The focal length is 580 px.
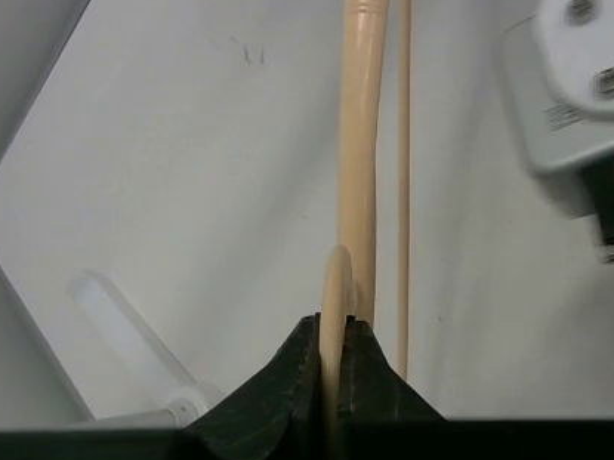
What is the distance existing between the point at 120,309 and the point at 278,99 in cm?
23.8

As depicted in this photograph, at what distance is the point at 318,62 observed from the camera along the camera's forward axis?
462mm

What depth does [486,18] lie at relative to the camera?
38.8 cm

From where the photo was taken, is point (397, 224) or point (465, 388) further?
point (397, 224)

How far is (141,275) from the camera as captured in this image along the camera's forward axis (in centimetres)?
54.5

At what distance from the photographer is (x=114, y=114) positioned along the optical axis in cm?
59.1

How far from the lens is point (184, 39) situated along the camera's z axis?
0.548 m

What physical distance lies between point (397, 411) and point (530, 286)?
0.298 m

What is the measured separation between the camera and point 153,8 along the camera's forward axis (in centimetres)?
57.7

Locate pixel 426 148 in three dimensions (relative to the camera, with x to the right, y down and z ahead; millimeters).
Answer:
(84, -57, 402)

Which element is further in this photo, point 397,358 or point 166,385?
point 166,385

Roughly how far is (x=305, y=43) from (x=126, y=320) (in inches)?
11.26

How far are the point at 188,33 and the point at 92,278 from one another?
0.803ft

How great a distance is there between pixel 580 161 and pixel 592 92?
0.53 inches

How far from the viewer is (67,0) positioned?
0.671 metres

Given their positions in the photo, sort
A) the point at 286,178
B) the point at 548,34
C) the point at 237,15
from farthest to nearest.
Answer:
1. the point at 237,15
2. the point at 286,178
3. the point at 548,34

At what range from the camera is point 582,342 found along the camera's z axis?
1.085ft

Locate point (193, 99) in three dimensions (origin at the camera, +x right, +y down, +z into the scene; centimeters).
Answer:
(-10.0, -11.5, 53.3)

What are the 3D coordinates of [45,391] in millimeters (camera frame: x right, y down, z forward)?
(-278, 173, 638)

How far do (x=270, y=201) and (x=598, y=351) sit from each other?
0.267m

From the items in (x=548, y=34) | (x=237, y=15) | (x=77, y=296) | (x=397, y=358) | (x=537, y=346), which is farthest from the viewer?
(x=77, y=296)

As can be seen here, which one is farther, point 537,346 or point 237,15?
point 237,15

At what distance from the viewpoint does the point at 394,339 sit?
0.399m
